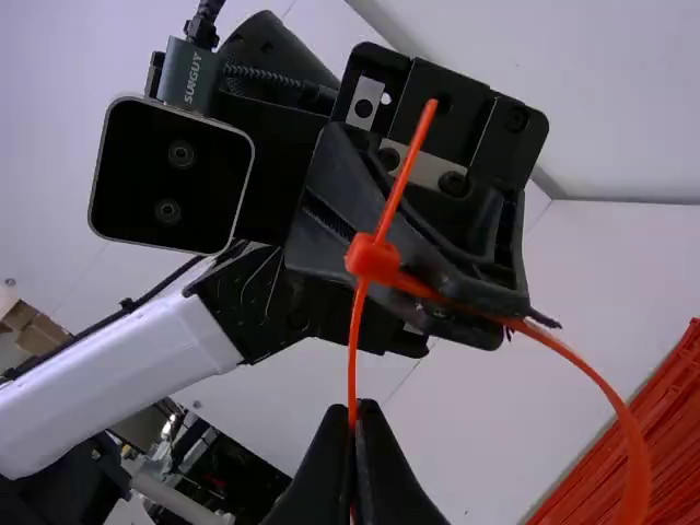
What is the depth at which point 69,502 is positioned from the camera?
0.299m

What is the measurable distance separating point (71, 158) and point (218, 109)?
73.2cm

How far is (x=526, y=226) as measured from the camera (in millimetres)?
847

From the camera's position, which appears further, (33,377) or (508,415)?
(508,415)

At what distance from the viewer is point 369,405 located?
8.8 cm

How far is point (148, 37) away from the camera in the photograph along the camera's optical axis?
27.63 inches

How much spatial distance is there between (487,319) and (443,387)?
708 millimetres

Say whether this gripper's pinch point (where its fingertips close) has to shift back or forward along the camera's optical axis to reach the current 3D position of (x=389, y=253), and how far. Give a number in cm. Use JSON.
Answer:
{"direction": "back", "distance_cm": 2.1}

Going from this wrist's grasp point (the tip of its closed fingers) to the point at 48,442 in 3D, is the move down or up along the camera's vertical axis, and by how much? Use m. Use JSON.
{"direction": "down", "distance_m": 0.073}

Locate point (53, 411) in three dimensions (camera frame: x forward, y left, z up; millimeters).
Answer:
(257, 181, -88)

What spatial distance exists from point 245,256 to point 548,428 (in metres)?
0.456

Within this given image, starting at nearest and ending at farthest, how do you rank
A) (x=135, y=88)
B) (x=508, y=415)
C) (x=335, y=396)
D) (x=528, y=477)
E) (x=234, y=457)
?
(x=528, y=477)
(x=508, y=415)
(x=135, y=88)
(x=335, y=396)
(x=234, y=457)

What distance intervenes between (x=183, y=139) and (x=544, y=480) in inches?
20.17

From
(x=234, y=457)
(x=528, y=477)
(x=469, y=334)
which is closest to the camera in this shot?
(x=469, y=334)

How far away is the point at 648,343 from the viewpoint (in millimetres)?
478

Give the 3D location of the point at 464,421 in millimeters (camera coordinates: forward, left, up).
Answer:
(637, -168, -230)

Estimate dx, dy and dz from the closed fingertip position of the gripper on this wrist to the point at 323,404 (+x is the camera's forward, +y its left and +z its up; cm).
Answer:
(75.8, 5.7, -23.7)

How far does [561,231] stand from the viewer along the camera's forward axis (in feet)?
2.494

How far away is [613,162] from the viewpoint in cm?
64.9

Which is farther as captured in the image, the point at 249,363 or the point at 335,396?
the point at 335,396

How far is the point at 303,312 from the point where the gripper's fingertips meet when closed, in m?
0.061

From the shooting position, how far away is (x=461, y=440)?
0.619 m

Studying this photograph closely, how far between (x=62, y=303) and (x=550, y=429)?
0.796m

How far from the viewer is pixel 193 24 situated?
0.127 metres

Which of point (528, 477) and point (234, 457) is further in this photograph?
point (234, 457)

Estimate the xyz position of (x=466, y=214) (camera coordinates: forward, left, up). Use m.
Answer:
(0.125, -0.034, 0.015)

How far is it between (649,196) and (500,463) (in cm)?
46.1
